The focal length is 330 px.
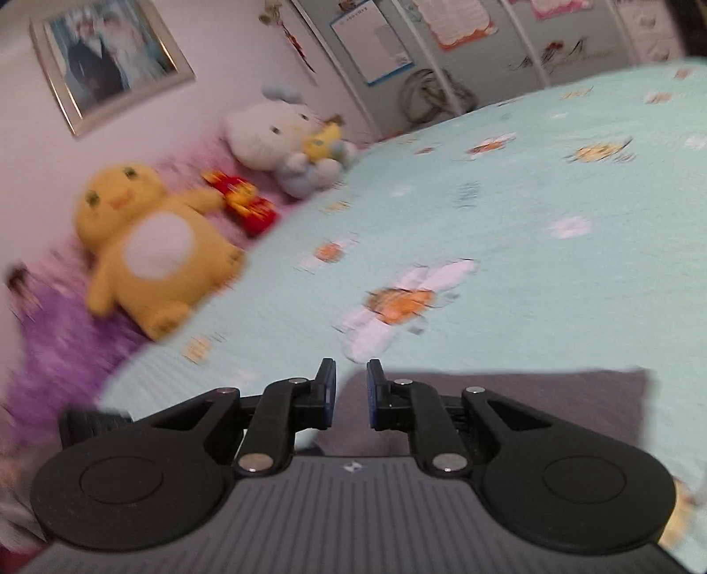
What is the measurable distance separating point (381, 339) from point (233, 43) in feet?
6.922

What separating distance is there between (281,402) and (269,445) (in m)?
0.022

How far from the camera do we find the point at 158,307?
32.99 inches

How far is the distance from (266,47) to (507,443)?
2411mm

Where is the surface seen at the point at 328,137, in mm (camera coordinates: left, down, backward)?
(120, -668, -1342)

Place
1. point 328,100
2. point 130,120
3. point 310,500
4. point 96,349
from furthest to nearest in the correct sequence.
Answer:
point 328,100, point 130,120, point 96,349, point 310,500

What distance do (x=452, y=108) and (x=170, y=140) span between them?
1.836 metres

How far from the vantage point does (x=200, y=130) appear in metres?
1.372

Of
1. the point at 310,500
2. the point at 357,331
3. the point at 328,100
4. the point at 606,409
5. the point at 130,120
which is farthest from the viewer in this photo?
the point at 328,100

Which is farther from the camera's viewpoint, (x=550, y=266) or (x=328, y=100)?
(x=328, y=100)

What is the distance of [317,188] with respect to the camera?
4.425ft

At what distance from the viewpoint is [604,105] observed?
0.556m

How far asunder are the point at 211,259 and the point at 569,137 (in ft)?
3.305

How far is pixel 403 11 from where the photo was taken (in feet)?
5.393

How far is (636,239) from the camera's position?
251 millimetres

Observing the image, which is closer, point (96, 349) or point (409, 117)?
point (96, 349)

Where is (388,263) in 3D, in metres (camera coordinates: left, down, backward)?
(-0.047, -0.039, -0.490)

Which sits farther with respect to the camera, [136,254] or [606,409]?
[136,254]

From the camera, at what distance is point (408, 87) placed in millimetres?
2063

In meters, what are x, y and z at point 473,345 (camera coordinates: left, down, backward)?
(-0.106, 0.050, -0.282)

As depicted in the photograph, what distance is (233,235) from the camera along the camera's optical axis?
125.2 cm

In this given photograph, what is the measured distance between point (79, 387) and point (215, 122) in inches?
53.79

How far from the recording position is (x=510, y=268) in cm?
33.5
